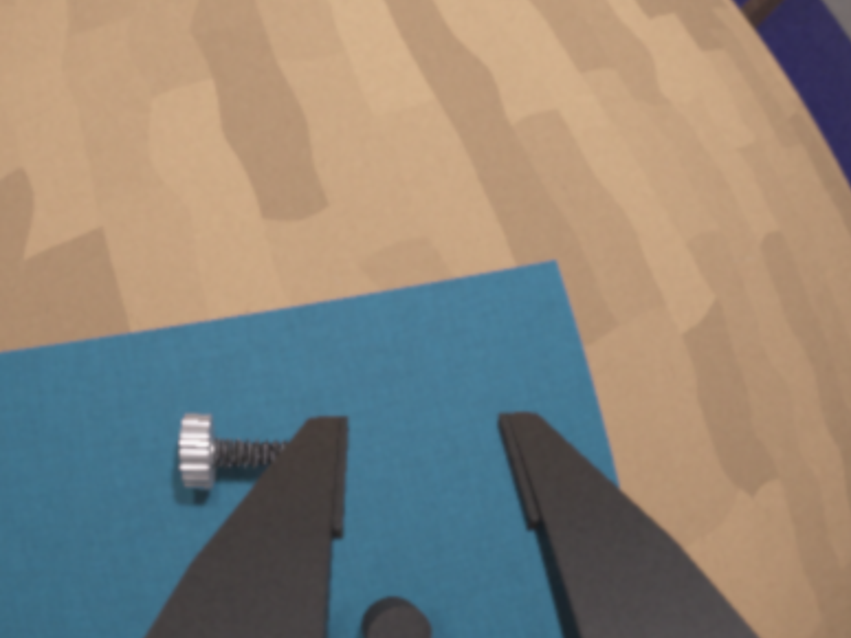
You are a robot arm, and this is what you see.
Gripper needs to go left or right to reach the spot at pixel (284, 113)? Tell me briefly.
Looks like left.
Compute the lateral displacement of the bolt from the center of the fingertips. Roughly is fine. Tell me briefly.
Just about 9 cm left.
Tool tip moves 20 cm along its heading. Still short of the bolt afterwards?
no
Do I correct left or right to get aligned with the spot at pixel (671, 326)? Tell me briefly.
right
In the wrist camera image, what side-to-side and up-down translation aligns the tool tip with the cylinder? Roughly is fine. Answer in a sentence.
Correction is 0 cm left and 19 cm down.
Which side of the fingers is the spot at pixel (282, 291) on, and how far over? Roughly is fine. Tell me briefly.
6 cm left, more or less.
